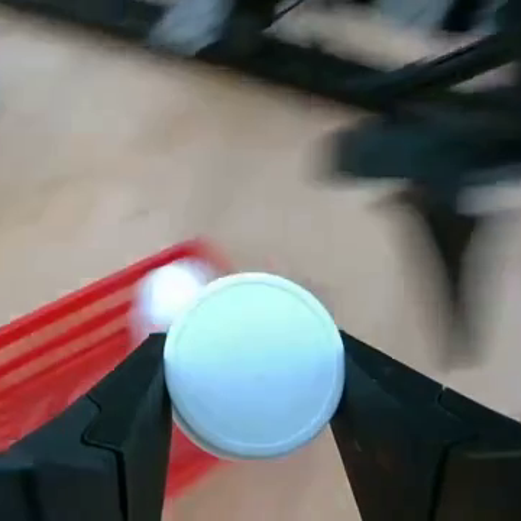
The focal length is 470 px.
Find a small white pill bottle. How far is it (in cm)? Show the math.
Pixel: (255, 361)
Edge pixels: (254, 272), (254, 459)
Size in the image = 459 - 272 = 187 px
True size ≈ 3.6 cm
Distance = focal length * true size / size in the image = 470 * 3.6 / 187 = 9.0 cm
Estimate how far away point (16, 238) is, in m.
0.33
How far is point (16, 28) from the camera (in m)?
0.46
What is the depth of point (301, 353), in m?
0.09
